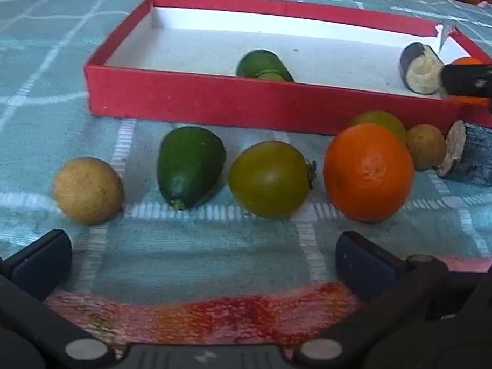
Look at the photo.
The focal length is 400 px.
> Would a small pan to the right move the tan round fruit at 88,188 closer to the edge of the picture?
yes
> To put the green tomato at 270,178 on the opposite side of the dark green avocado-shaped fruit at 192,154 in the camera's view, should it be moved right or left?
left
> Which horizontal direction in the camera image points from the tan round fruit at 88,188 toward the dark green avocado-shaped fruit at 192,154: left or right?
right
